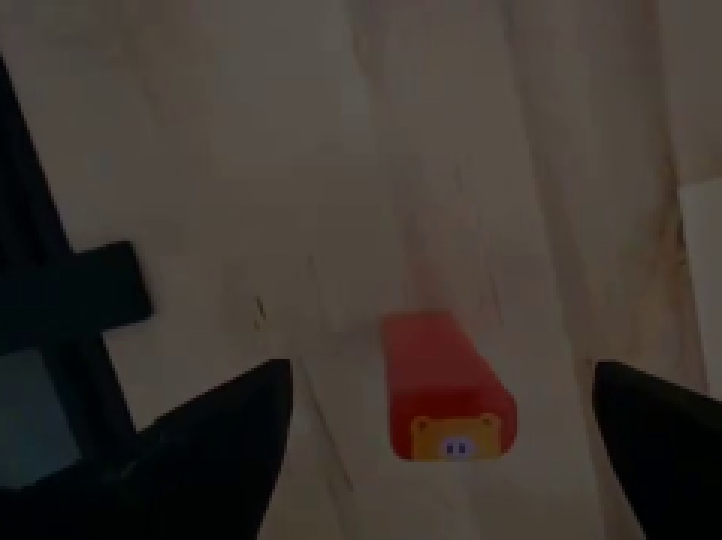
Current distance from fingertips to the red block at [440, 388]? Approximately 0.005 m.
